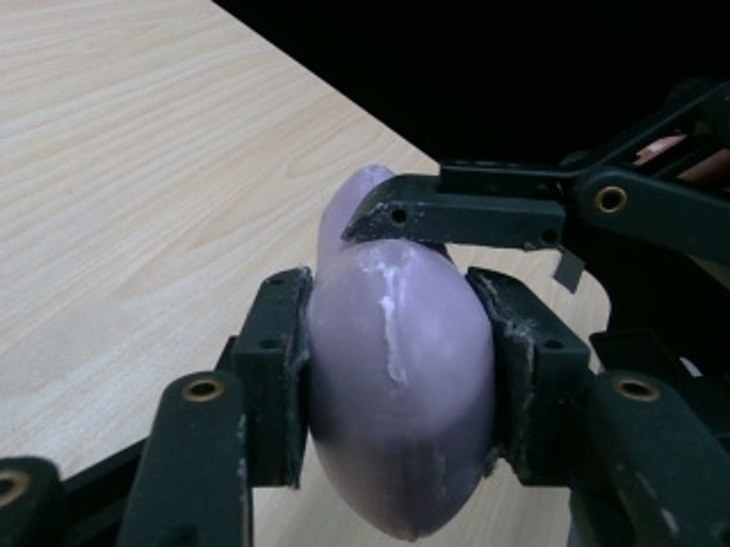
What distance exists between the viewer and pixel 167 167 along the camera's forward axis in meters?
0.307

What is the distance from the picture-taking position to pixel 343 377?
0.077 meters

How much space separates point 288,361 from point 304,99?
38.4 centimetres

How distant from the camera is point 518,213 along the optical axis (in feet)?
0.301

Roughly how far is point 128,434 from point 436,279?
0.593 ft

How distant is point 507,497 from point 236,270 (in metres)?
0.192

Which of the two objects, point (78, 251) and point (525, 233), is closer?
point (525, 233)

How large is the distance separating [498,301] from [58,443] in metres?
0.188

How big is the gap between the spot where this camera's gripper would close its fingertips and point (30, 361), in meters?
0.177

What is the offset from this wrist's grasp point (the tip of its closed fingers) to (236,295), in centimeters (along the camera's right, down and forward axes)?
(-7.7, 0.4, 15.6)

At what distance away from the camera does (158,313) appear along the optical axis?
24.4 centimetres

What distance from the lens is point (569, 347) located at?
7.5 cm

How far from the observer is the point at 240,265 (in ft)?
0.930

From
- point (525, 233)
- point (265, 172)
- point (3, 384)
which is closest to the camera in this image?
point (525, 233)

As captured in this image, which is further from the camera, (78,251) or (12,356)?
(78,251)

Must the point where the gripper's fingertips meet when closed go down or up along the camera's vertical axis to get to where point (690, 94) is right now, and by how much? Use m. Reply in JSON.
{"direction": "up", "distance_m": 0.040}

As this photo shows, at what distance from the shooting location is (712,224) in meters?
0.088

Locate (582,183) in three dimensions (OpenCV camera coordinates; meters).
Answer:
(0.039, -0.016, 0.090)

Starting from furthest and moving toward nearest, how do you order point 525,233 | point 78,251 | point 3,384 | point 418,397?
1. point 78,251
2. point 3,384
3. point 525,233
4. point 418,397

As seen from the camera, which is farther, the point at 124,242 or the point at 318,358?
the point at 124,242

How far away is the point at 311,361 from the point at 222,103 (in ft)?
1.107

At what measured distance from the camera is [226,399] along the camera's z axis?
6.7cm

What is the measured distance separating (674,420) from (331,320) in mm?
48

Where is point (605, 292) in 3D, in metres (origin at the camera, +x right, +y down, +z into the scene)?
(0.200, 0.016, 0.418)

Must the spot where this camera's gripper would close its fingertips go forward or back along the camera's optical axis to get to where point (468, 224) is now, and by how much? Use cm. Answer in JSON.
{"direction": "back", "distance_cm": 1.9}

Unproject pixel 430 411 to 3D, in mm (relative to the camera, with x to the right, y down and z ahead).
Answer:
(9, 20, 73)

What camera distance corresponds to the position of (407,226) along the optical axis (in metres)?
0.081
